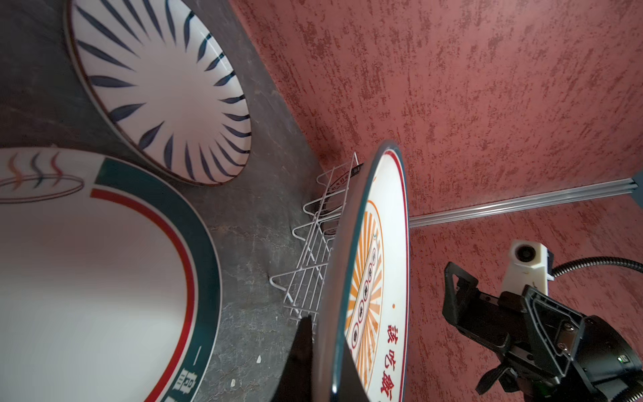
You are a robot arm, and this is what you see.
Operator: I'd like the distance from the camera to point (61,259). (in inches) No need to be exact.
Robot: About 5 inches.
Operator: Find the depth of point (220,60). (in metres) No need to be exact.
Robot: About 0.32 metres.
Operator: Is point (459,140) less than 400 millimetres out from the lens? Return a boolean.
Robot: False
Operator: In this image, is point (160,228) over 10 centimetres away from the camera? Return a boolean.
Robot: True
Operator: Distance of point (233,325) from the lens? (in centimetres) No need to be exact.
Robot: About 27 centimetres.
